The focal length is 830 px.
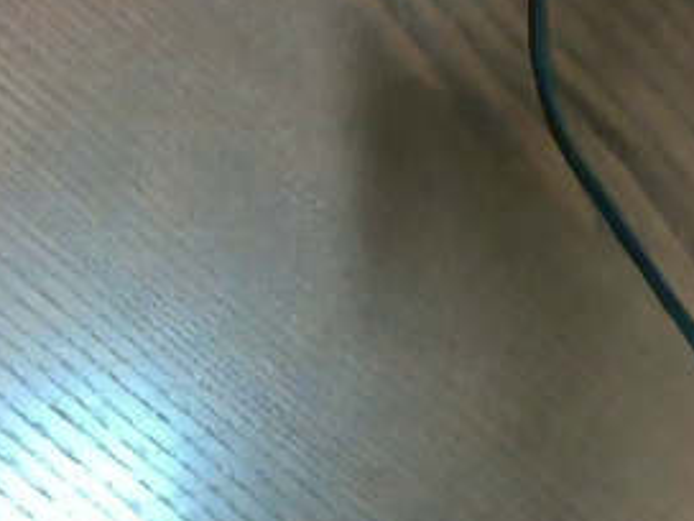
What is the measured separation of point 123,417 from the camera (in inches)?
9.97

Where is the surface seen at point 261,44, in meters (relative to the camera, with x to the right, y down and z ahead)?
(-0.024, -0.063, 0.253)

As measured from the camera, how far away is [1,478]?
9.93 inches

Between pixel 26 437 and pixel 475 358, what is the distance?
0.440ft

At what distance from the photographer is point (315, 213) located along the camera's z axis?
0.254 metres

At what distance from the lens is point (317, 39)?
0.833 feet

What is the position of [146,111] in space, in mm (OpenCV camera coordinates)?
(-57, -43, 252)

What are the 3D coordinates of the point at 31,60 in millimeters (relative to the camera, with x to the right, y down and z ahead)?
(-87, -56, 251)

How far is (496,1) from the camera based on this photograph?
0.256m

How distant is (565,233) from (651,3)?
0.258 feet

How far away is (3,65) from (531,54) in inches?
6.03

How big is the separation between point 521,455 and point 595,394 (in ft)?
0.102

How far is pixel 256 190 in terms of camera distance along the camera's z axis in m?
0.254

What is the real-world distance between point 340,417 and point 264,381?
0.084 ft

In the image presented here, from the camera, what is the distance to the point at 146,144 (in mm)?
252

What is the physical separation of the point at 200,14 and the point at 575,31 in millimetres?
113

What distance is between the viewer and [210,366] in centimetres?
25.4

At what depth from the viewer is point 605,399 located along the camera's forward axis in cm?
25.8
